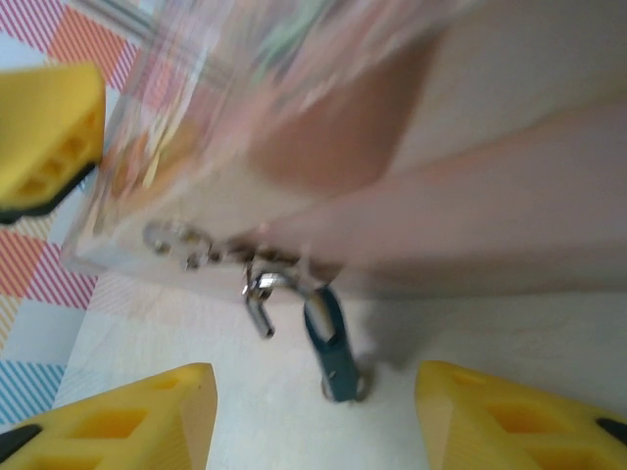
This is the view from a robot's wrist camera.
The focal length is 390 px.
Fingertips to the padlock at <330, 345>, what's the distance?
1.5 centimetres.
